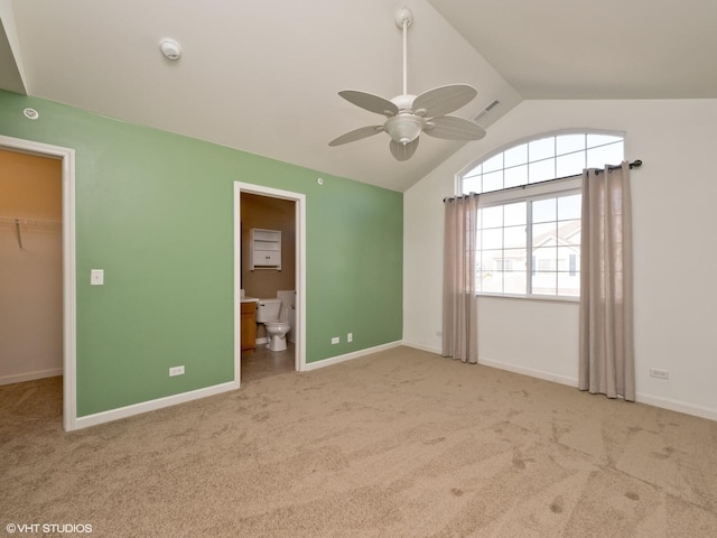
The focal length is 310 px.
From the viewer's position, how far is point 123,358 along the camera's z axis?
2652mm

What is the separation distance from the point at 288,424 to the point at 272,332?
2415 millimetres

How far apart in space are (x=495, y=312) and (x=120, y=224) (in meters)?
4.21

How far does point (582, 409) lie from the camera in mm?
2832

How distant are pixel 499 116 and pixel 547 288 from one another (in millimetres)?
2256

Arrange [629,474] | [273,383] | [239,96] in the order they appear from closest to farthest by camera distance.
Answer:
[629,474]
[239,96]
[273,383]

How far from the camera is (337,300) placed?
4.25 meters

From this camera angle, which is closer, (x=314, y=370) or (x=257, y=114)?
(x=257, y=114)

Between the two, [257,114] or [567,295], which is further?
[567,295]

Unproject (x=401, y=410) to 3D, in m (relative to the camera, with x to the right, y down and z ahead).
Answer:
(0.39, 1.28, 2.80)

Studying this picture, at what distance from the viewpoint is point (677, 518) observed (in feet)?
5.19

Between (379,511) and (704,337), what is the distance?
3178mm

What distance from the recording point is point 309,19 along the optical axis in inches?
88.0

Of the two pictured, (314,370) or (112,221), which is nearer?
(112,221)

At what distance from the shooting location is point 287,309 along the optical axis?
5.38 m

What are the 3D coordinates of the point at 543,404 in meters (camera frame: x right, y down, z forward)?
(1.77, 1.29, 2.96)

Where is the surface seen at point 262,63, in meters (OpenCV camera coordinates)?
(-0.76, -1.63, 2.46)

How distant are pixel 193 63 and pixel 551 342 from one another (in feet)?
14.5

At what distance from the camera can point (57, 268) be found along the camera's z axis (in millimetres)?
3635

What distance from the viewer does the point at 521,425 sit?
2.54 meters

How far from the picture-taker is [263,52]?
7.82ft

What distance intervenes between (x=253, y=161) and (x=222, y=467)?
2.84 m

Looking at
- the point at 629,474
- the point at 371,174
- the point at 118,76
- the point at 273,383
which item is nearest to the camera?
the point at 629,474
